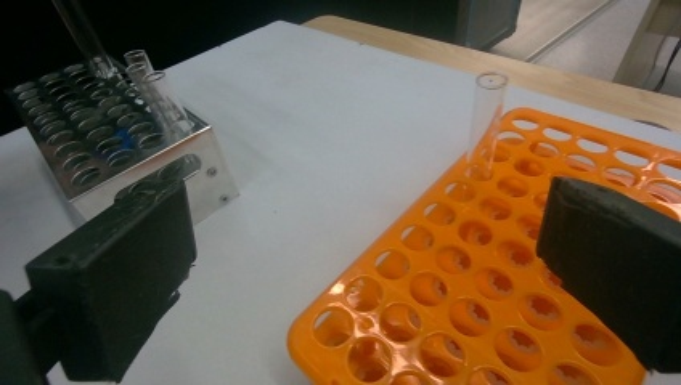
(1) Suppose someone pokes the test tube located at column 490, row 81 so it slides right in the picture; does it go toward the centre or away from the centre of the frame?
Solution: Away from the centre
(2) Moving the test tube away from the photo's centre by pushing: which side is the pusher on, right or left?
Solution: Left
